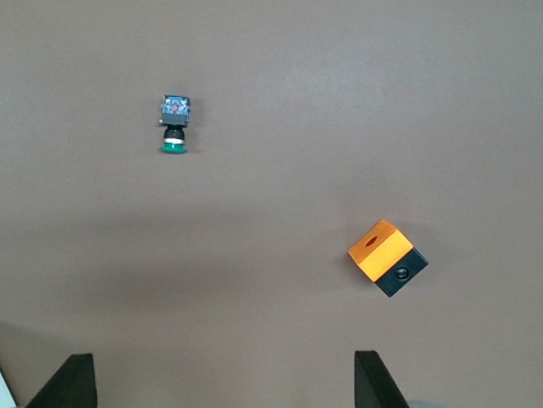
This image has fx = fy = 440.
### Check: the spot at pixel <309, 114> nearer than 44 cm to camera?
No.

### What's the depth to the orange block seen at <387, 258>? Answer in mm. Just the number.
590

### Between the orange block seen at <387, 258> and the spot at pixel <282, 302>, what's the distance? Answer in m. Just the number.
0.180

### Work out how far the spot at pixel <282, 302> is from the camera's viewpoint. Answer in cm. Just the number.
67.6

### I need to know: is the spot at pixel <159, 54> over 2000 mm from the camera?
No.

